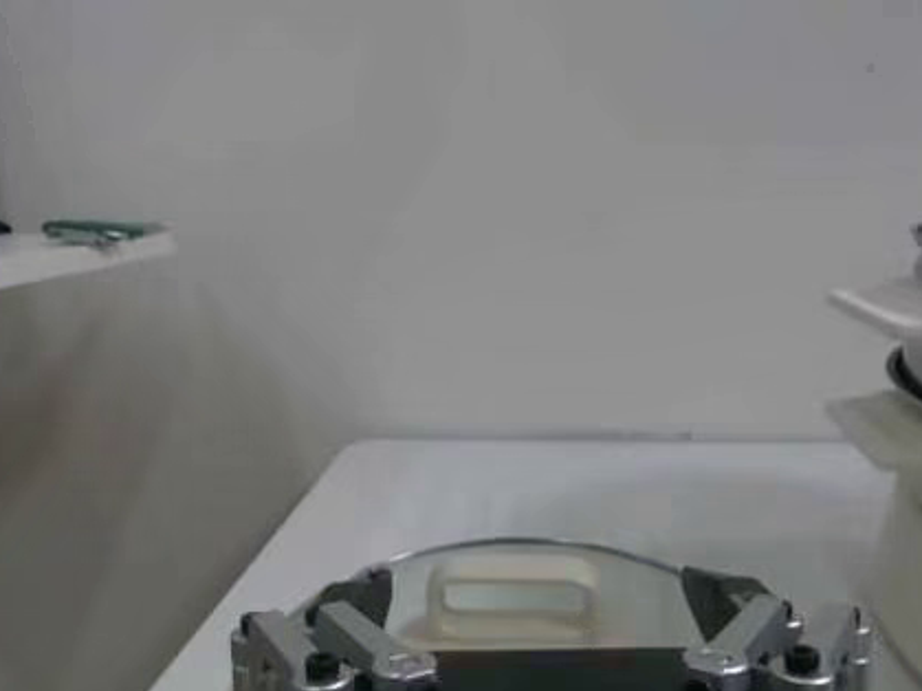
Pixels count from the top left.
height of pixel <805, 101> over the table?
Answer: 29.5 cm
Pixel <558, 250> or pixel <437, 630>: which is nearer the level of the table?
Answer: pixel <437, 630>
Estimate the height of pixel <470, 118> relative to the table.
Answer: 29.0 cm
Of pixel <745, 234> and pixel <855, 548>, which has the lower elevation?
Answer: pixel <855, 548>
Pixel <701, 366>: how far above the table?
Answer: 7.0 cm
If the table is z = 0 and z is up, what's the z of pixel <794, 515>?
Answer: 0.0 cm
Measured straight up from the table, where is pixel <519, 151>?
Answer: 26.2 cm
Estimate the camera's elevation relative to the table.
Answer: 26.0 cm
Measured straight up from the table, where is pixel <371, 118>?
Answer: 29.3 cm
